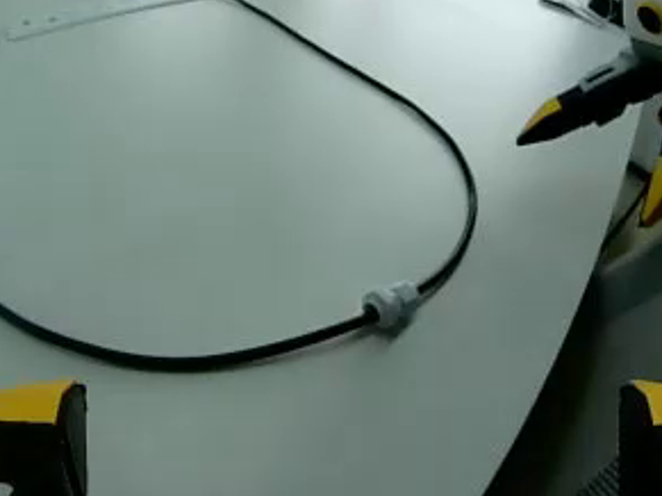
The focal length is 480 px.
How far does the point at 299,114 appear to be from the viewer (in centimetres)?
41.2

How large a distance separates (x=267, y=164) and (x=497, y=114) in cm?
28.8

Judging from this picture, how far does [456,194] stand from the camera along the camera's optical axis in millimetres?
375

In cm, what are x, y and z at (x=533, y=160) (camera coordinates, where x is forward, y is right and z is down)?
(44.3, 20.2, -8.3)

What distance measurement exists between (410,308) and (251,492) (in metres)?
0.134

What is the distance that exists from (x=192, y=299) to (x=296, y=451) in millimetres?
100

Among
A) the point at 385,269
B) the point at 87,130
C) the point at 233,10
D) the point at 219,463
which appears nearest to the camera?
the point at 219,463

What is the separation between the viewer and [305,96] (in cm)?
43.8

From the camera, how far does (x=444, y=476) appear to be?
0.695 feet

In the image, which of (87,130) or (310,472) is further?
(87,130)

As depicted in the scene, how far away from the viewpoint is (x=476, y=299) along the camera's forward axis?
0.298m

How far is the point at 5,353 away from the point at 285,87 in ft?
1.123

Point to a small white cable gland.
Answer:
(392, 303)

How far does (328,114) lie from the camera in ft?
1.380

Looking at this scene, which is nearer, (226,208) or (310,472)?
(310,472)

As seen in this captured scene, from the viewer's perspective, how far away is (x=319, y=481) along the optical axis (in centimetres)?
20.1

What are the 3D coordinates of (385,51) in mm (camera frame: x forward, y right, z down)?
(565, 68, -246)

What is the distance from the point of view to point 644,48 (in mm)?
278
